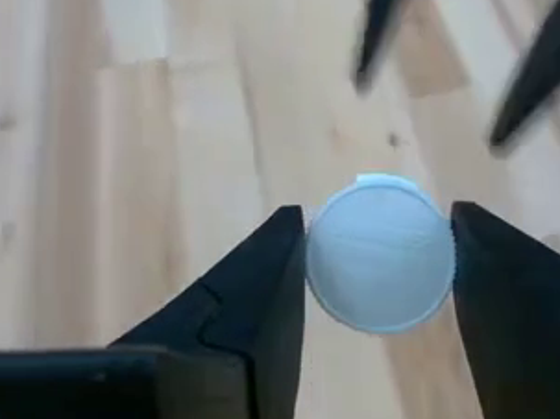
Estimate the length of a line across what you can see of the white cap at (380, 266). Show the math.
Real size: about 2.5 cm
Edges: (380, 172), (380, 333)
Size in the image = 333 - 172 = 161 px
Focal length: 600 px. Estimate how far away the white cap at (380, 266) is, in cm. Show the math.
Depth = focal length * real size / size in the image = 600 * 2.5 / 161 = 9.3 cm
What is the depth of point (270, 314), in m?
0.070
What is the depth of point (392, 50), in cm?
37.7
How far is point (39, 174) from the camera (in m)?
0.338
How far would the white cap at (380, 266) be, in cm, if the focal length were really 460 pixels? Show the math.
Depth = focal length * real size / size in the image = 460 * 2.5 / 161 = 7.1 cm
